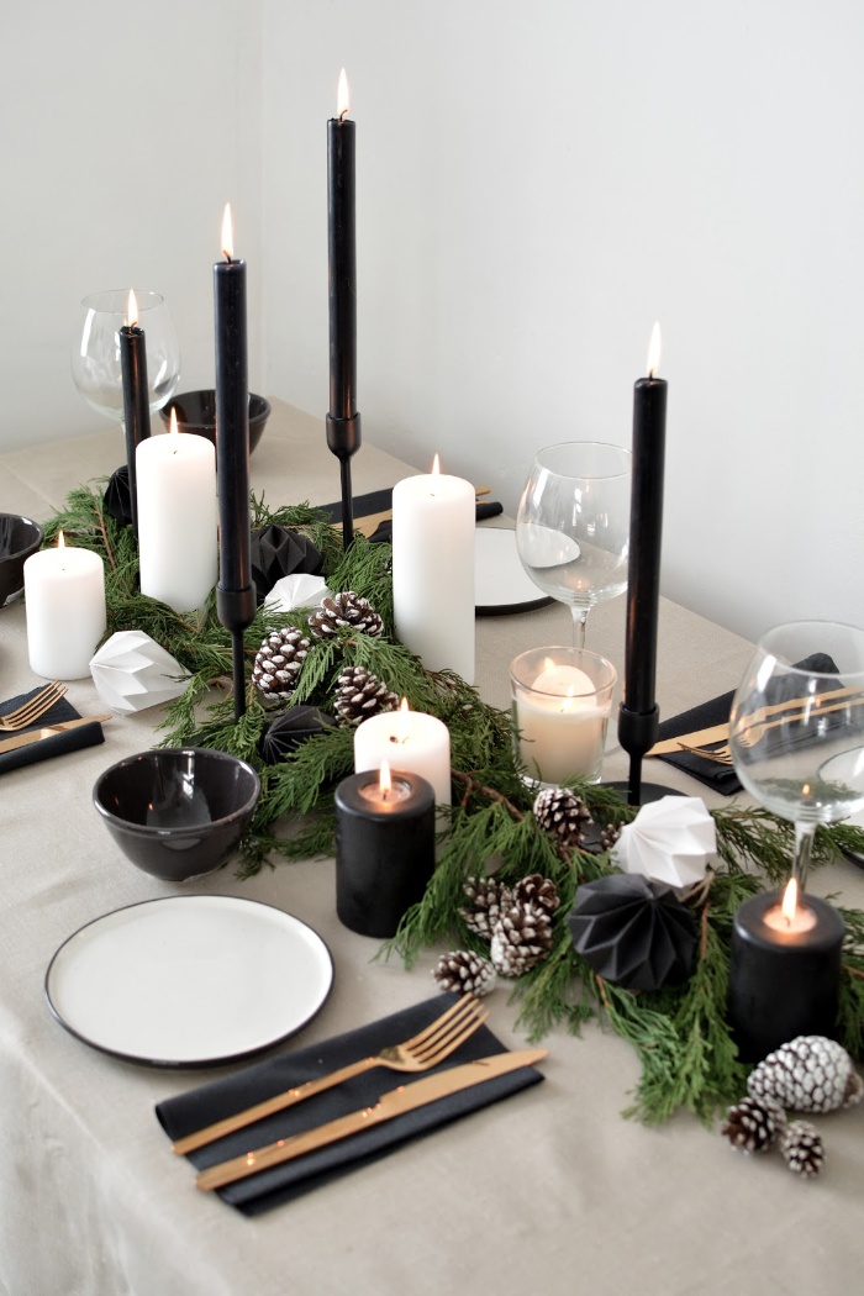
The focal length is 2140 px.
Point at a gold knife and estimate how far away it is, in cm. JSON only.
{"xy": [369, 1116], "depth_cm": 126.5}
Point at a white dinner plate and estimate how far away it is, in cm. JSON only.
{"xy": [188, 979], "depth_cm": 138.5}
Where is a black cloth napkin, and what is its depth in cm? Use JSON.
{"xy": [330, 1106], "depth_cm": 127.7}
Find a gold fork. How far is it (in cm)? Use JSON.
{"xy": [389, 1058], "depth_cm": 131.1}
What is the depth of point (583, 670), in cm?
157.0
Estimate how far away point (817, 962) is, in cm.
125.3
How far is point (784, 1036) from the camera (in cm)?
127.9
